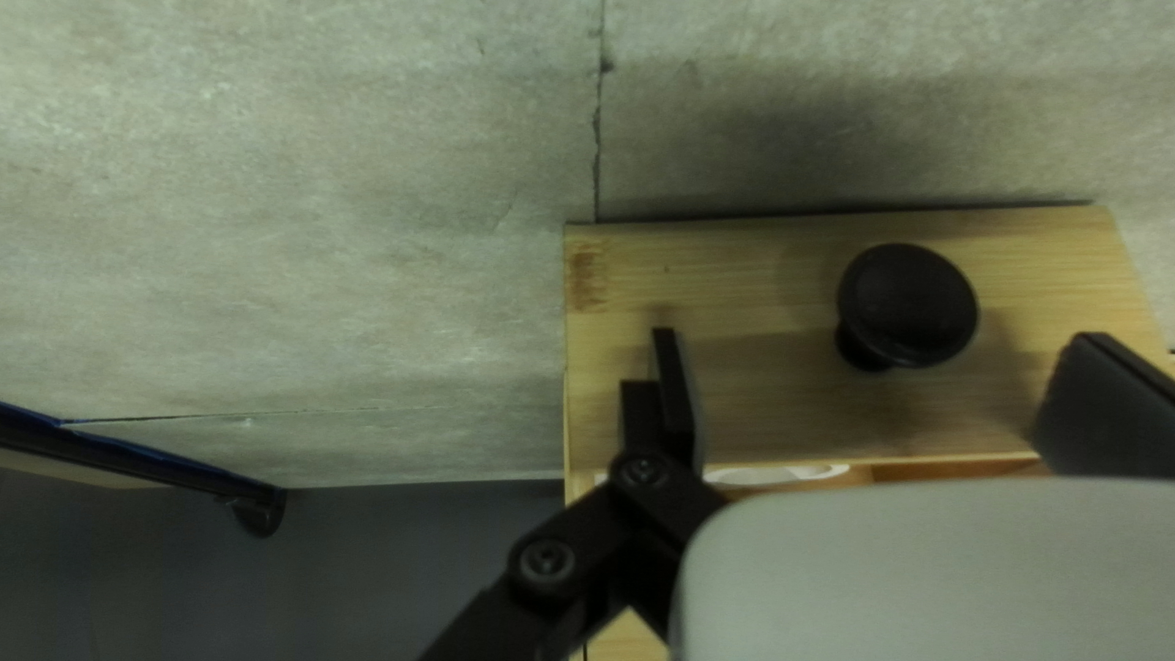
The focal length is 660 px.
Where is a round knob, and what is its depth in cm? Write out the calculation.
Position in the image: (908, 307)
Edge pixels: (837, 307), (978, 307)
Span in the image = 978 - 837 = 141 px
True span ≈ 3.2 cm
Distance from the camera = focal length × true span / span in the image = 660 × 3.2 / 141 = 15.0 cm
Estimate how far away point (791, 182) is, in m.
0.174
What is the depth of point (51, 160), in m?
0.154
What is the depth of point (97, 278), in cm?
21.2
